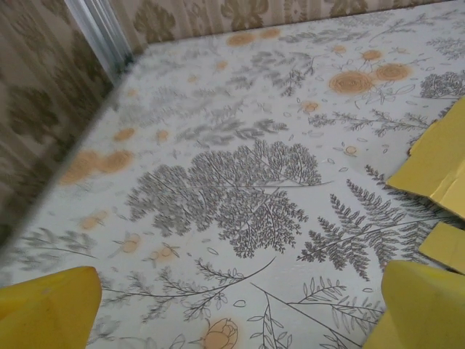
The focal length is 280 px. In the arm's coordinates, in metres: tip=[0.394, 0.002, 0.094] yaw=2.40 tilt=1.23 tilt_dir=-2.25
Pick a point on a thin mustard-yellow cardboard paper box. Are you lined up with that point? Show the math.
Thin mustard-yellow cardboard paper box: pixel (431, 174)
Where the gripper would land if it went straight down: (264, 341)
Offset right in the picture ≈ 0.118 m
Offset up in the picture ≈ 0.086 m
Picture right, in the arm's axes = (cos(yaw), sin(yaw)) = (cos(2.40), sin(2.40)) = (-0.737, 0.675)
Picture up, in the arm's axes = (-sin(yaw), cos(yaw)) = (-0.675, -0.737)
Move = offset right * picture right + offset up * picture up = 0.118 * (-0.737, 0.675) + 0.086 * (-0.675, -0.737) = (-0.145, 0.016) m
Goal = tip + move = (0.394, 0.002) + (-0.145, 0.016) = (0.249, 0.018) m
Length of the move = sqrt((-0.145)^2 + 0.016^2) = 0.146 m
Lined up (within 0.02 m)? 0.146 >= 0.02, so no
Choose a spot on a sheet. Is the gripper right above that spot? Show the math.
Sheet: pixel (223, 196)
Where the gripper would land if it went straight down: (264, 341)
Offset right in the picture ≈ -0.023 m
Offset up in the picture ≈ 0.099 m
Picture right, in the arm's axes = (cos(yaw), sin(yaw)) = (cos(2.40), sin(2.40)) = (-0.737, 0.675)
Picture up, in the arm's axes = (-sin(yaw), cos(yaw)) = (-0.675, -0.737)
Move = offset right * picture right + offset up * picture up = -0.023 * (-0.737, 0.675) + 0.099 * (-0.675, -0.737) = (-0.050, -0.088) m
Goal = tip + move = (0.394, 0.002) + (-0.050, -0.088) = (0.344, -0.086) m
Length of the move = sqrt((-0.050)^2 + (-0.088)^2) = 0.101 m
Lined up (within 0.02 m)? 0.101 >= 0.02, so no
